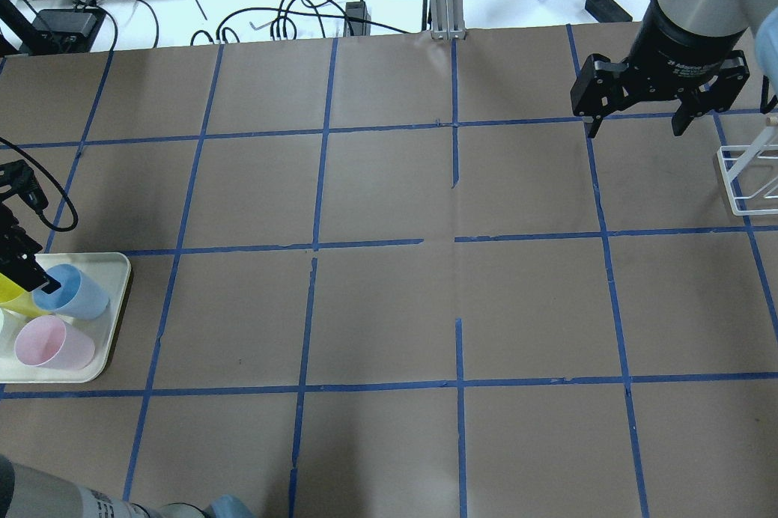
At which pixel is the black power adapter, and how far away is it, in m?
(599, 4), 1.170 m
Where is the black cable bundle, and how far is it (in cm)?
(287, 11), 119.2 cm
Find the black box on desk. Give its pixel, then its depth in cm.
(56, 31), 122.1 cm
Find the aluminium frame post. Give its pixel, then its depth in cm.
(447, 16), 101.0 cm
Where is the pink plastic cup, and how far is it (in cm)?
(47, 341), 80.3 cm
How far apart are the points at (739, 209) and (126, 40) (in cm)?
135.8
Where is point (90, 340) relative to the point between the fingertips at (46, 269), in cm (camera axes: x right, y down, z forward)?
6.1, 11.1, 1.2
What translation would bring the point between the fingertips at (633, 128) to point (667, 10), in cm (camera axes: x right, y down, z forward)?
-3.4, -5.1, -16.8
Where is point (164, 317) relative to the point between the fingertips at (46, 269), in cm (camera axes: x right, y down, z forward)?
15.1, 8.1, 5.7
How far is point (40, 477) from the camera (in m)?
0.373
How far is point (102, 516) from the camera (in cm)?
40.0
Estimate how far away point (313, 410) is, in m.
0.779
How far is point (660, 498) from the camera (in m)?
0.712
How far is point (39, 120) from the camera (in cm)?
104.5
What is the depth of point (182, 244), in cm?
90.8
